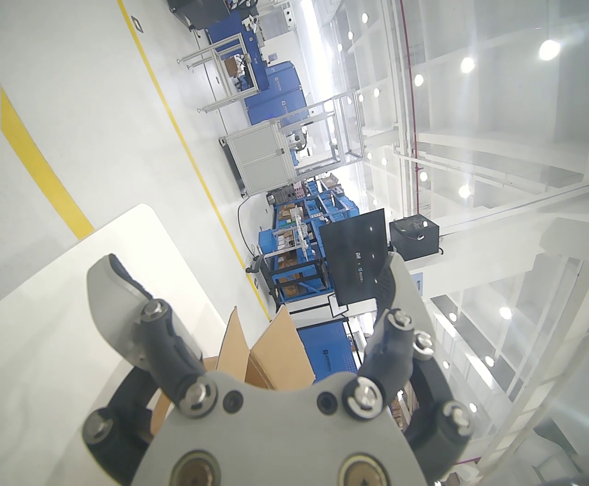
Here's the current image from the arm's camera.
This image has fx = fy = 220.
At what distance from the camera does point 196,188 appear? 83.9 in.
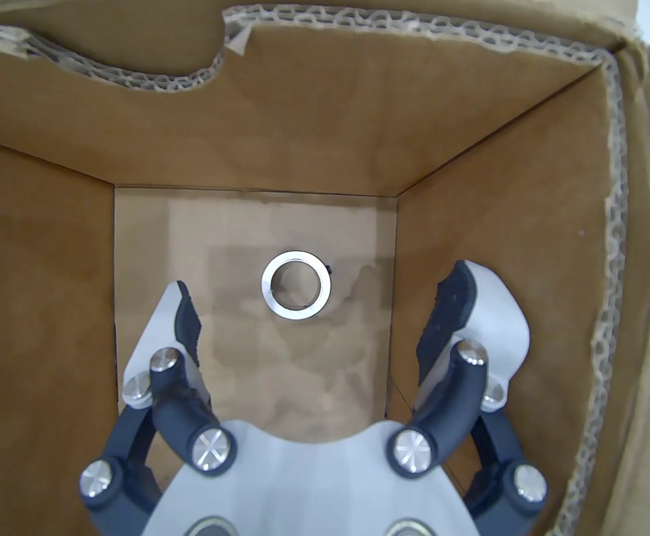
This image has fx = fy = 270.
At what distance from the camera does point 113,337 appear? 7.8 in.
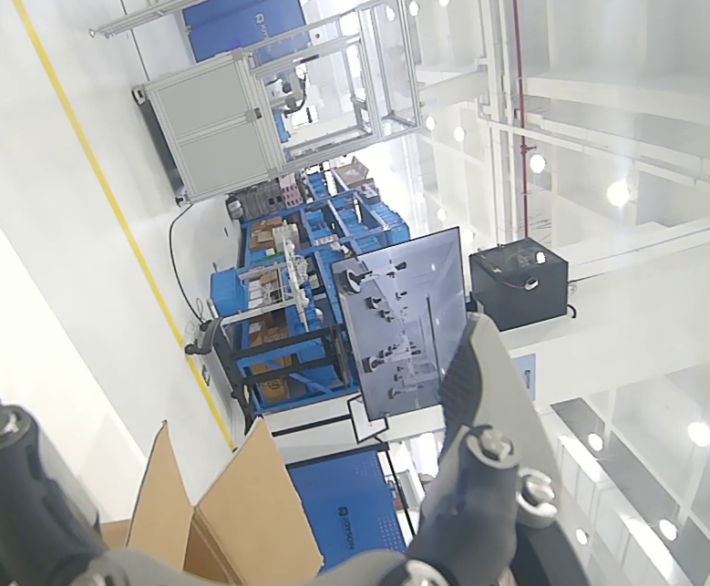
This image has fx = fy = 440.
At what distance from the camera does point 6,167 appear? 52.0 in.
